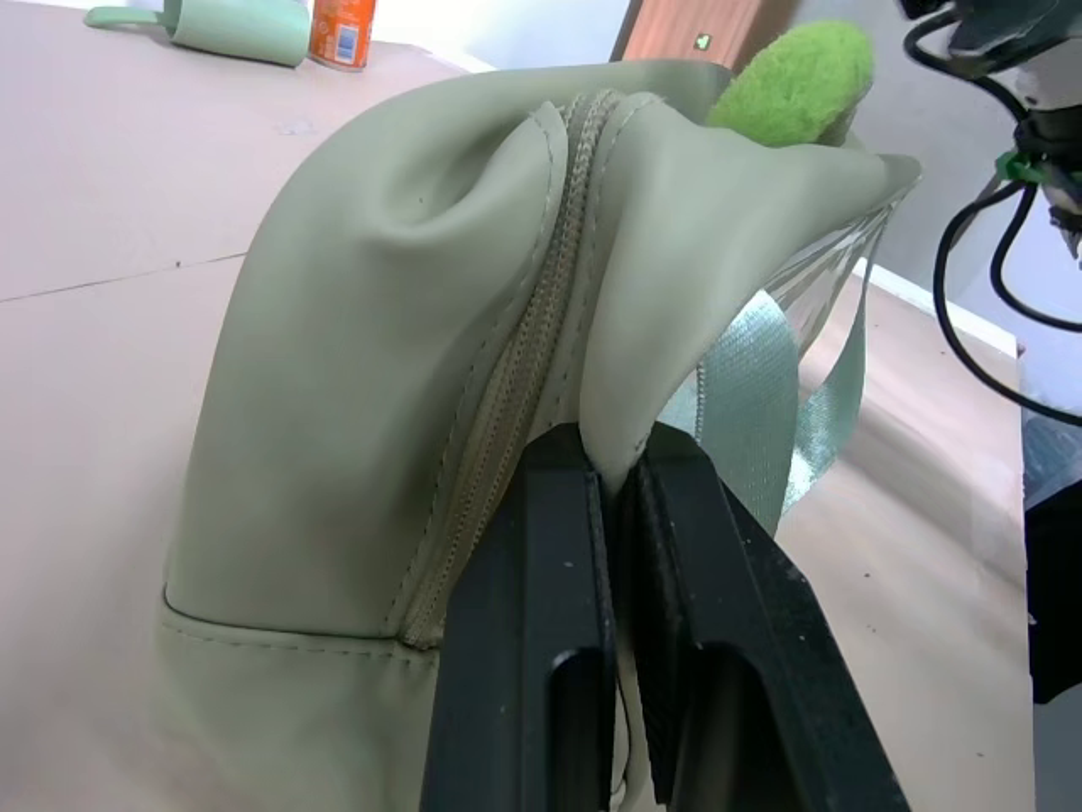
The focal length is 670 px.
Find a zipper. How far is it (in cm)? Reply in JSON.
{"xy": [504, 415], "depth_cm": 9.8}
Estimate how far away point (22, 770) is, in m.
0.123
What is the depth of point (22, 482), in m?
0.174
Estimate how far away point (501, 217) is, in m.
0.090
